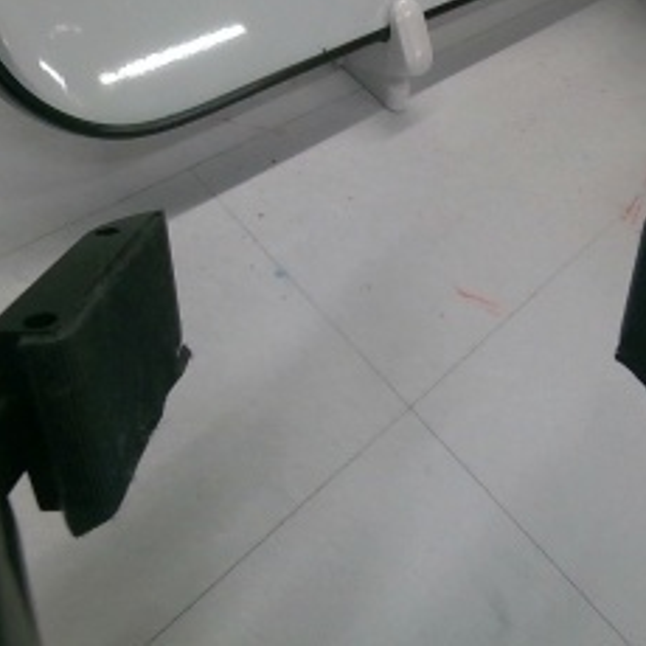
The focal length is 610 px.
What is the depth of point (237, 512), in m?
0.132
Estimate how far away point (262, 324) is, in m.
0.156
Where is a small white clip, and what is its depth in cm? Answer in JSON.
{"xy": [383, 66], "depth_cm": 19.7}
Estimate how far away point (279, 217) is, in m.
0.175
